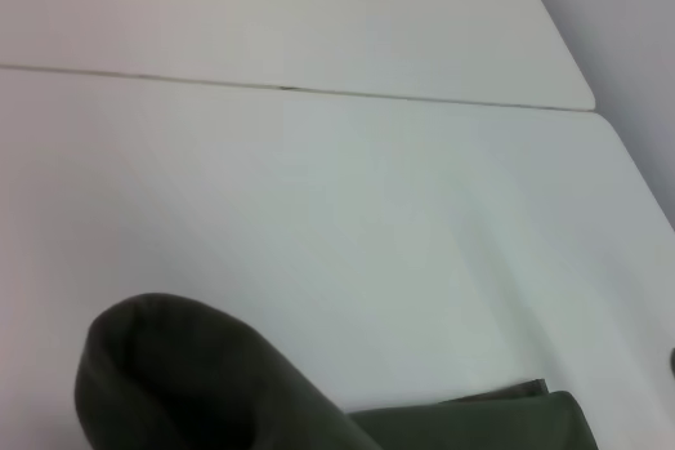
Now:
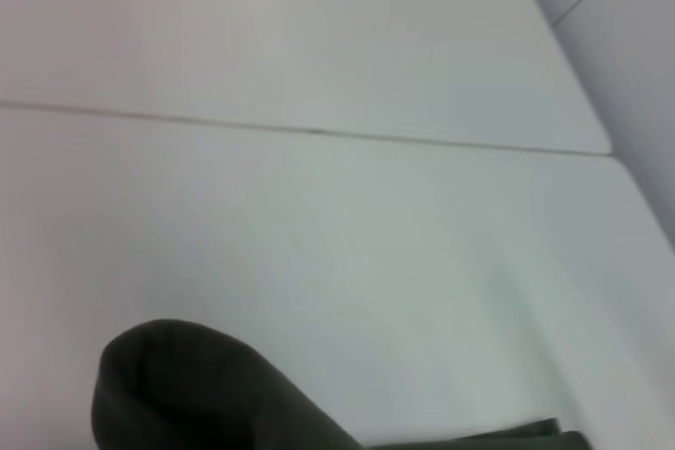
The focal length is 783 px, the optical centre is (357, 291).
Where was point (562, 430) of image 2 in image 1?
[549, 390]
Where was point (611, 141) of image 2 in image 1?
[594, 96]
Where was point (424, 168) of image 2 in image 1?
[406, 127]
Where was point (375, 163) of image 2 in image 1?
[356, 122]
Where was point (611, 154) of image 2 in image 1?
[594, 109]
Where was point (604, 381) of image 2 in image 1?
[590, 340]
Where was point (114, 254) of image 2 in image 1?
[87, 222]
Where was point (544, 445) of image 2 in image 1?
[531, 406]
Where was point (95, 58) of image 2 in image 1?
[61, 16]
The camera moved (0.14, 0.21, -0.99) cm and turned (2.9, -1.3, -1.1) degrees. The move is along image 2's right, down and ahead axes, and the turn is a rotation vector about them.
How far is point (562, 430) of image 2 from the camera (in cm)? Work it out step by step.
In image 1: (549, 390)
Lens distortion: small
With the camera's turn undone = (549, 390) rotated by (-2.9, 1.3, 1.1) degrees = (567, 435)
Disparity in x = 567 - 562 = 5 px, too small to triangulate
Depth ≈ 56.8 cm
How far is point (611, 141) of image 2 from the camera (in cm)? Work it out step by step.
In image 1: (594, 96)
Lens distortion: small
With the camera's turn undone = (594, 96) rotated by (-2.9, 1.3, 1.1) degrees = (614, 141)
Disparity in x = 614 - 611 = 3 px, too small to triangulate
Depth ≈ 90.5 cm
